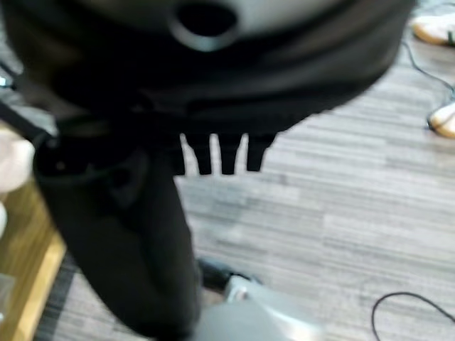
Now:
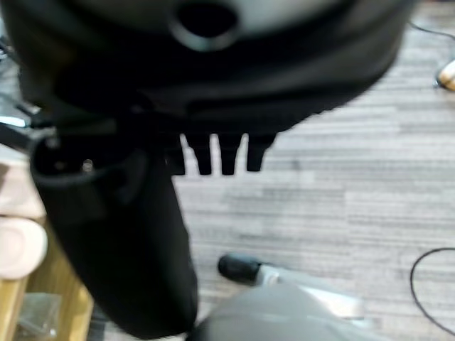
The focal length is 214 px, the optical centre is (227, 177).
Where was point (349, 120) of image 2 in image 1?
[340, 144]
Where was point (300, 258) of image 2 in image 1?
[272, 272]
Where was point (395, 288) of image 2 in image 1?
[356, 314]
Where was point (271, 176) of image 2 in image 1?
[258, 186]
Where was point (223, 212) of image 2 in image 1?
[204, 214]
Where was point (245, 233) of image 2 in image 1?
[222, 239]
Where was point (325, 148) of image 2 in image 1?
[313, 167]
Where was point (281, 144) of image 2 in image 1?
[273, 156]
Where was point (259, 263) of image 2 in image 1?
[231, 273]
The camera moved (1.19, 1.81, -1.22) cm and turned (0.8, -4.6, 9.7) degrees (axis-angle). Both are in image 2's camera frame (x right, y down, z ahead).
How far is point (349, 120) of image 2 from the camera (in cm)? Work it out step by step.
In image 1: (340, 144)
Lens distortion: small
Corrected for the turn = (340, 144) rotated by (-0.8, 4.6, -9.7) degrees = (355, 125)
Disparity in x = 355 - 349 = 6 px, too small to triangulate
Estimated depth ≈ 63.9 cm
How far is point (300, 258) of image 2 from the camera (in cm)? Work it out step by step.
In image 1: (272, 272)
Lens distortion: small
Corrected for the turn = (272, 272) rotated by (-0.8, 4.6, -9.7) degrees = (307, 267)
Disparity in y = 267 - 258 = 9 px, too small to triangulate
Estimated depth ≈ 53.1 cm
